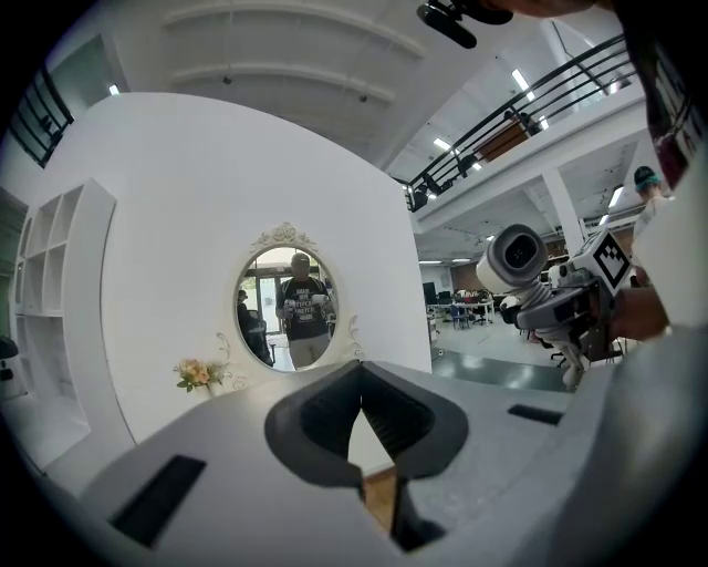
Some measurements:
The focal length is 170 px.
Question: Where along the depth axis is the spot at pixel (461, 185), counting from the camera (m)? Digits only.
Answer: 2.221

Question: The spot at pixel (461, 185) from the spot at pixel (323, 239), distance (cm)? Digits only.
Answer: 272.8

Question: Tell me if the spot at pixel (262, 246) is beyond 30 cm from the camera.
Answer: yes

